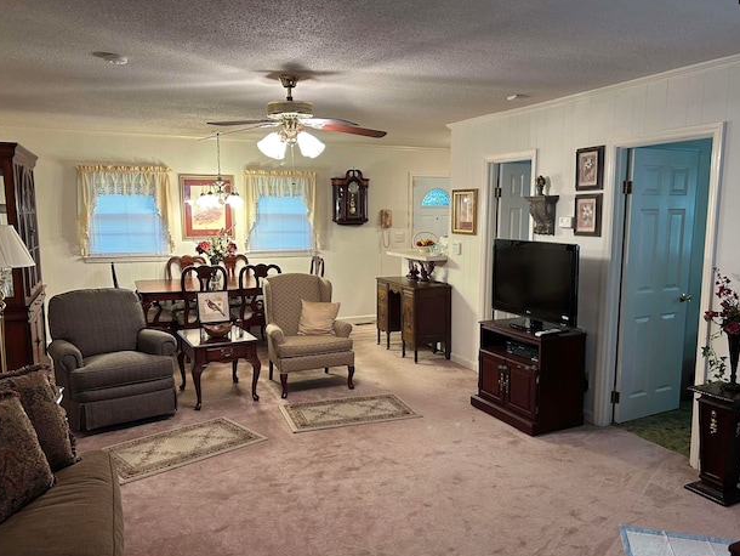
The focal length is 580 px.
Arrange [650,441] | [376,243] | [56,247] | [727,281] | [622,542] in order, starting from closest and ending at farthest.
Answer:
[622,542] → [727,281] → [650,441] → [56,247] → [376,243]

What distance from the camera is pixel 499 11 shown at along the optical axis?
2478mm

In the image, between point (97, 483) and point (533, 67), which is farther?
point (533, 67)

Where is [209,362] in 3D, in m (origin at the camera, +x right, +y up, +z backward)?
(-1.29, -0.68, -4.65)

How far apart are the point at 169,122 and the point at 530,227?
3646mm

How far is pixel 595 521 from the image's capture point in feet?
9.81

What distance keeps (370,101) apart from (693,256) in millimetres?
2976

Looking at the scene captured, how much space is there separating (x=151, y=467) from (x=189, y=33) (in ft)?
8.35

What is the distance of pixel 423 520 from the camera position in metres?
3.01

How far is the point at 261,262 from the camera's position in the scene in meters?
7.49

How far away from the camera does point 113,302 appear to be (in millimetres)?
4641

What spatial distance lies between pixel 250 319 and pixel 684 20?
4818 mm

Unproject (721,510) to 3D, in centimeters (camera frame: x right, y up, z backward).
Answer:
(191, -126, -311)

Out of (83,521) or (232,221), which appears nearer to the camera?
(83,521)

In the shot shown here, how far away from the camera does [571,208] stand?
447cm

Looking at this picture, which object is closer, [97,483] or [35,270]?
[97,483]

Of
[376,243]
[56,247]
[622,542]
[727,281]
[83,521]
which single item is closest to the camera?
[83,521]

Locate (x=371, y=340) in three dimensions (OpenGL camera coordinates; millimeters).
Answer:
(23, -768, -7088)

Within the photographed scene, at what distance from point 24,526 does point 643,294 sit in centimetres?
401

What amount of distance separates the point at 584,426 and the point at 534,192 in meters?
1.91

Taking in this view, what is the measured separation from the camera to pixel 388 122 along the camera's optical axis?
5680mm

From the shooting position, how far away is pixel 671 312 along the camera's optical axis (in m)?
4.46

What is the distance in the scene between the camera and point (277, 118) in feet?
12.5
